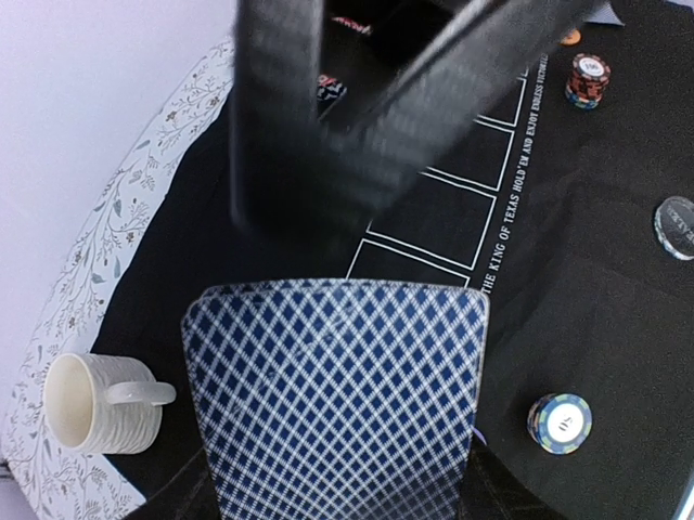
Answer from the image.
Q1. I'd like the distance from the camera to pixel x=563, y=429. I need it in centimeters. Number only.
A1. 19.8

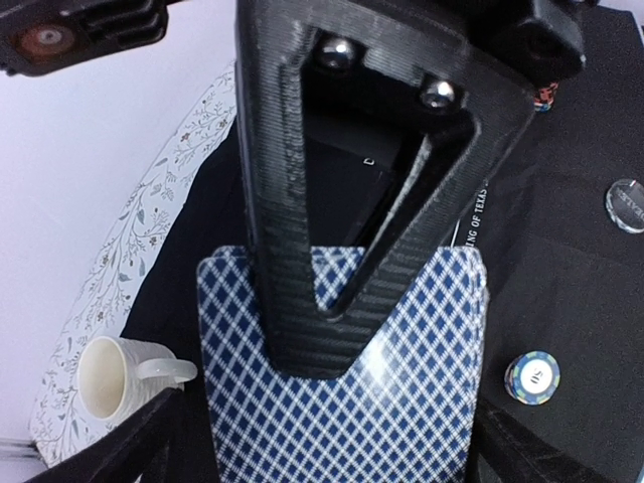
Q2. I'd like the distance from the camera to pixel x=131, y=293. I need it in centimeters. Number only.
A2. 42.1

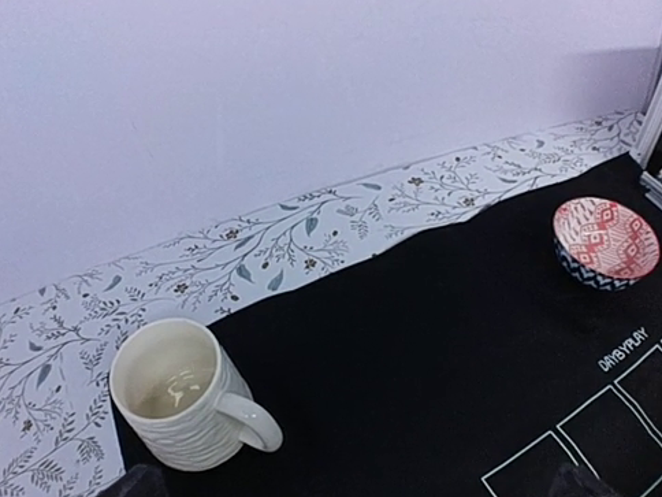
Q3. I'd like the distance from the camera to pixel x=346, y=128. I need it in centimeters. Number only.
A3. 54.3

